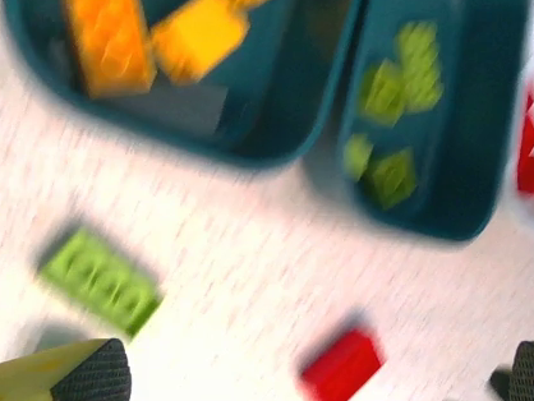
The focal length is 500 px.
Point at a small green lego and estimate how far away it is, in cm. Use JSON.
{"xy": [84, 268], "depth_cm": 26.5}
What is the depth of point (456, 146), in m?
0.417
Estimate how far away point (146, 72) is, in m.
0.264
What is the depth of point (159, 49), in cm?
27.9
